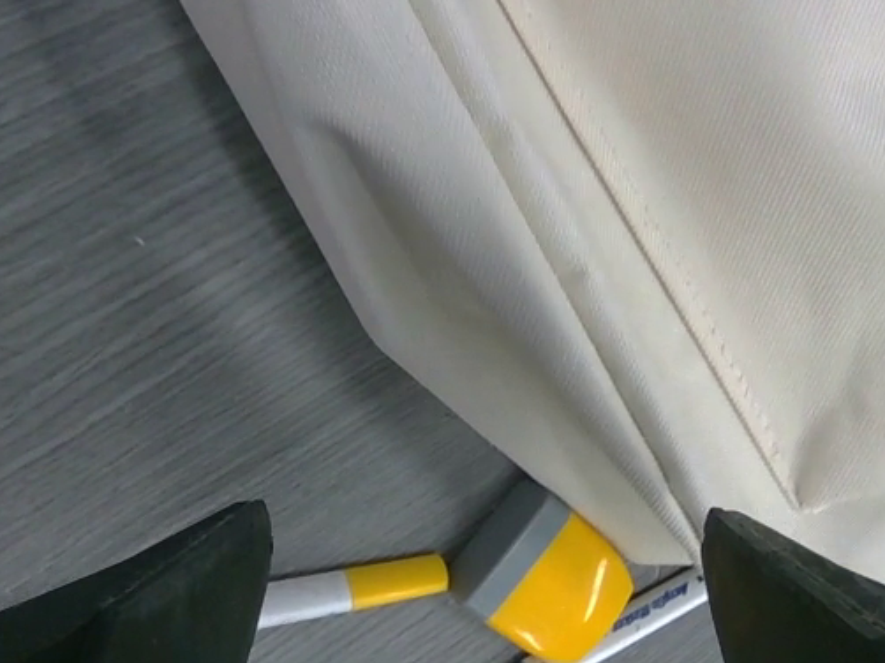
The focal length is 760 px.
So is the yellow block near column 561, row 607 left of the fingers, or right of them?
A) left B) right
B
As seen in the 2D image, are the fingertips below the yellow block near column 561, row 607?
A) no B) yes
A
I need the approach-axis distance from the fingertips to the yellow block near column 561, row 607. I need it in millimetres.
27 millimeters
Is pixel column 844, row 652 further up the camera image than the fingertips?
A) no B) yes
A
